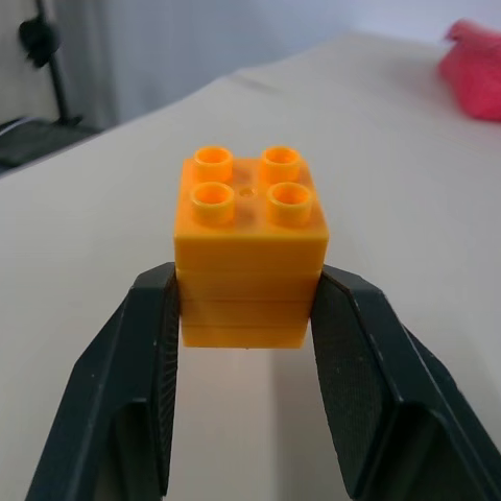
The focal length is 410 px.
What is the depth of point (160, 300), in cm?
7.9
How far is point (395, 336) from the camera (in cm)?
6.7
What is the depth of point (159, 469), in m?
0.067
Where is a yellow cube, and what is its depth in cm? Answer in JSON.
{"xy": [246, 244], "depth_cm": 8.4}
